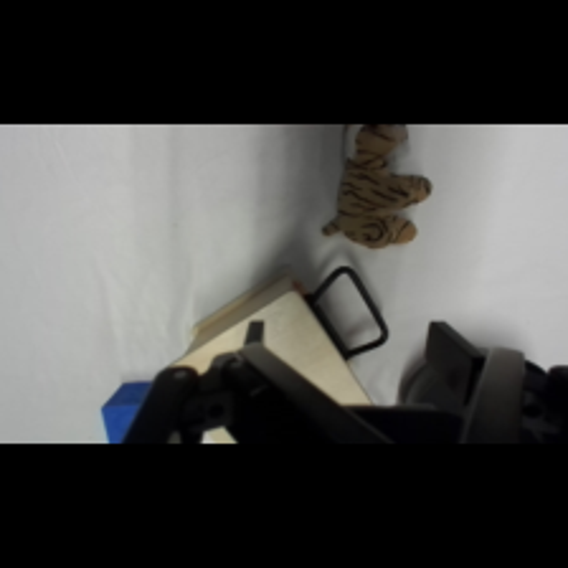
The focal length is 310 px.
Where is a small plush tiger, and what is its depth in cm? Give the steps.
Location: (371, 199)
Edge pixels: (346, 173), (422, 201)
Apparent span = sqrt((422 - 346)**2 + (201 - 173)**2) = 81 px
Physical span ~ 8.5 cm
Depth = focal length * physical span / apparent span = 310 * 8.5 / 81 = 32.5 cm
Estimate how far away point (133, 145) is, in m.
0.346
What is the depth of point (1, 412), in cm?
42.8
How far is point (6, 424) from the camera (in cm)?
43.3
